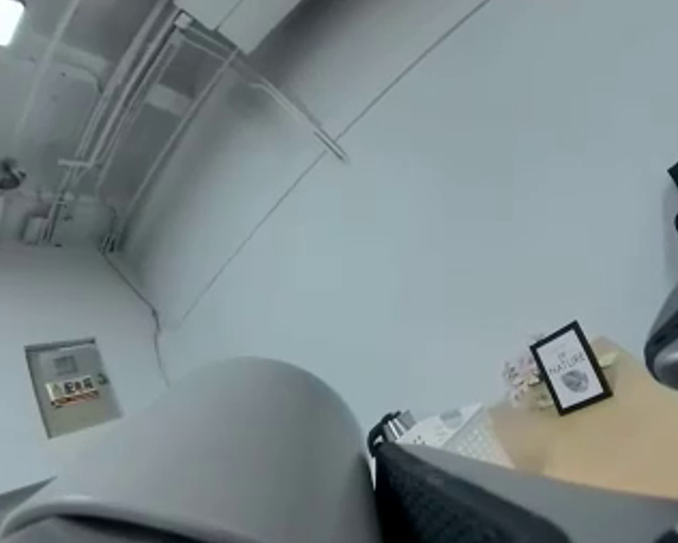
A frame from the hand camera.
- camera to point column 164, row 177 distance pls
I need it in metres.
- Around 2.112 metres.
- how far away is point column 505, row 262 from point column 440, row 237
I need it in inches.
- I get 10.7 inches.
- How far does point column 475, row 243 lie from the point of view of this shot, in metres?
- Approximately 1.206 metres.
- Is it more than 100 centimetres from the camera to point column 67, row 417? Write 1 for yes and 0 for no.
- 1
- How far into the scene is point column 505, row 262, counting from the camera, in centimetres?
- The depth is 115.1 centimetres.
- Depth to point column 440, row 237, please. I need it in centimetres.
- About 127.1 centimetres from the camera.
